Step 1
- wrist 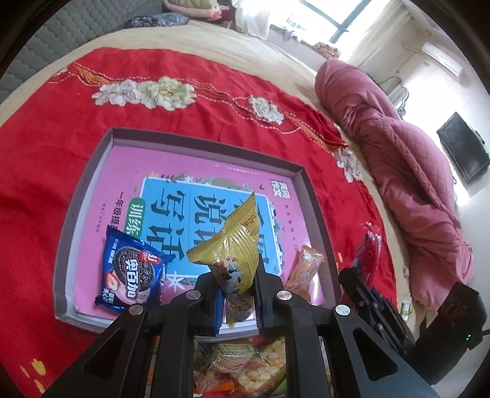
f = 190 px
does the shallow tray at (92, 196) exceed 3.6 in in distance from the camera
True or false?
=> True.
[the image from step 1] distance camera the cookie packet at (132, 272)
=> About 5.2 in.
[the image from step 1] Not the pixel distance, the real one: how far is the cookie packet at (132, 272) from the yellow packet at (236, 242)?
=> About 4.2 in.
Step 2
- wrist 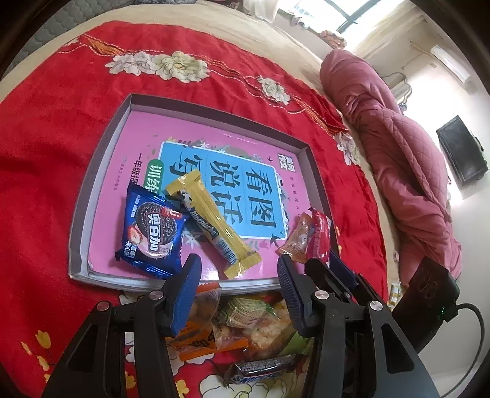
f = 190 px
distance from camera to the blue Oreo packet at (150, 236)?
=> About 5.6 in.
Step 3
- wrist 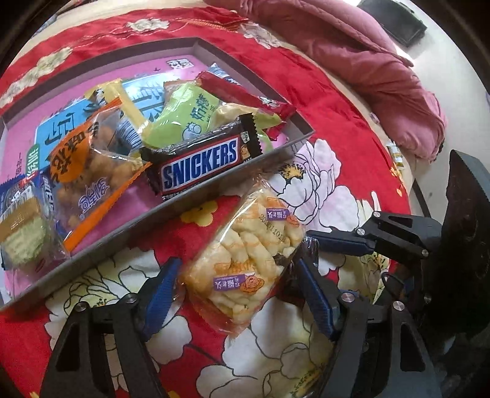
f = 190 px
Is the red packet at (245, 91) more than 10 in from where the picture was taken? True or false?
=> False.
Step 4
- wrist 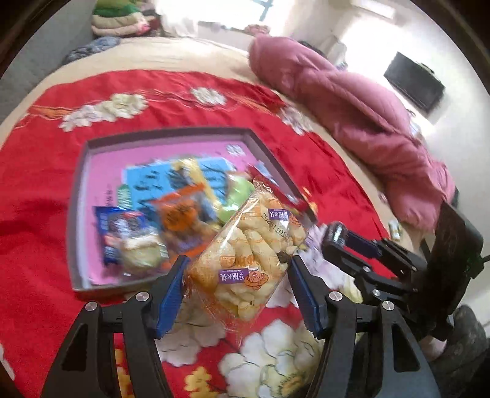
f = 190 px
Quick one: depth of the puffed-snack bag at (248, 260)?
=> About 3.9 in.
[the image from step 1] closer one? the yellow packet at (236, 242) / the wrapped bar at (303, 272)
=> The yellow packet.
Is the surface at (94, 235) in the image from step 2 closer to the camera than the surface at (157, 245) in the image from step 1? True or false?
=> True.
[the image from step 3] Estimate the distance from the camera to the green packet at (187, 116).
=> About 4.7 in.
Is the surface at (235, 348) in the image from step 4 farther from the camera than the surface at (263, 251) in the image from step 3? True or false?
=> True.
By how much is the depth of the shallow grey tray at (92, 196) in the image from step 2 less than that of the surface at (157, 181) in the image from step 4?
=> 4.0 in.
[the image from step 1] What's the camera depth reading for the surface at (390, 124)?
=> About 17.7 in.
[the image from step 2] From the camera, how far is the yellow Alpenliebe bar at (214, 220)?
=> About 6.8 in.
